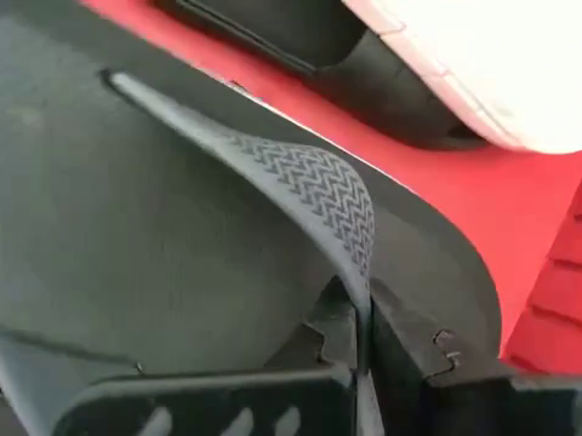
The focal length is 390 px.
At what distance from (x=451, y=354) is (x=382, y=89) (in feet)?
0.455

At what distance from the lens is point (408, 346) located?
6.7cm

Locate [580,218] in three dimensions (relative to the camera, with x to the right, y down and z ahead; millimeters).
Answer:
(171, 0, 216)

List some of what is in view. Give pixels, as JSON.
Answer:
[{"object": "pale slide", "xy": [529, 61]}]

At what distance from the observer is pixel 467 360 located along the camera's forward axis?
6.0 cm

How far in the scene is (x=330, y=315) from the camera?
80mm

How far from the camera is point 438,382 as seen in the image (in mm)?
55

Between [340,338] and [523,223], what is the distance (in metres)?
0.205

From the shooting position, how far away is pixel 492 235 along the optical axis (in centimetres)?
22.3

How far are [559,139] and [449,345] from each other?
15.4 centimetres

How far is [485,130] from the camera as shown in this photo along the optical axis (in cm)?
16.9

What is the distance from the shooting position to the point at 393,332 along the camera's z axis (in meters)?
0.074

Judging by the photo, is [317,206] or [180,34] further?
[180,34]

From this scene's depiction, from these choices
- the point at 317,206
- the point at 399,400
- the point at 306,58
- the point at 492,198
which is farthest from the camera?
the point at 492,198

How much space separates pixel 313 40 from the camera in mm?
171

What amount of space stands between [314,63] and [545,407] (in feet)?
0.541

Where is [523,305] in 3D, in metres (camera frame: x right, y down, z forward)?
(0.140, 0.053, 0.224)

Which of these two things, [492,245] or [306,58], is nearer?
[306,58]
